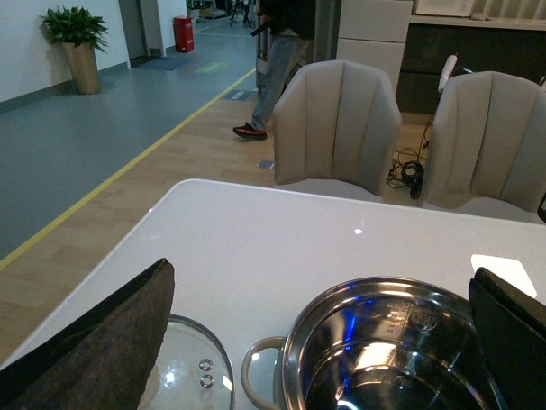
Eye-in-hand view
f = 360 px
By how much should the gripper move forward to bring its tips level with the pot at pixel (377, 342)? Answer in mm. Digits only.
190
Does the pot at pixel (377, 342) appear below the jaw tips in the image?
yes
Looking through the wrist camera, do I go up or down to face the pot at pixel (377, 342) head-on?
down
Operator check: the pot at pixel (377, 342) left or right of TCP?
right
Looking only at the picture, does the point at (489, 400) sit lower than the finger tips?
yes
